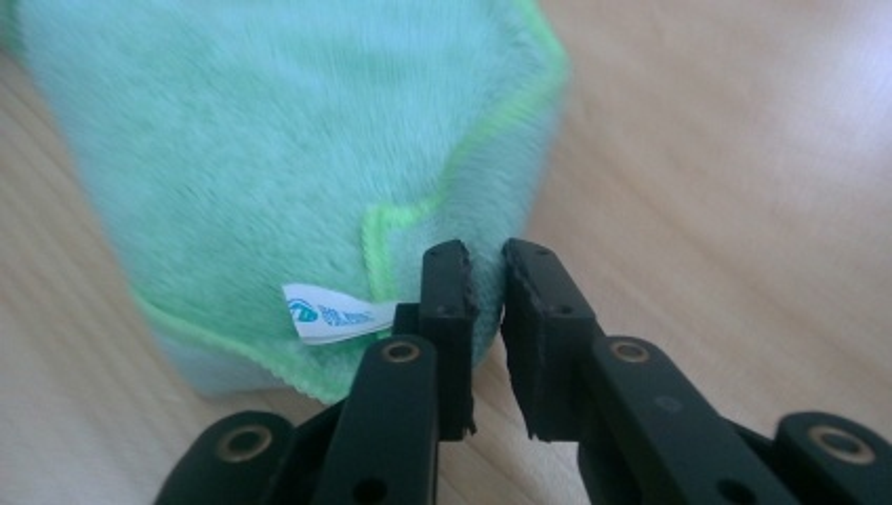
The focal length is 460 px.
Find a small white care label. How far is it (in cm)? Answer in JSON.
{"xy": [333, 316], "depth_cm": 11.2}
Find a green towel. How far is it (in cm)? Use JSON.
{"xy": [308, 137], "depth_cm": 15.2}
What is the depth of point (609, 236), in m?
0.142
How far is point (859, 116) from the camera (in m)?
0.159
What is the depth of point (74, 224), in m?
0.148
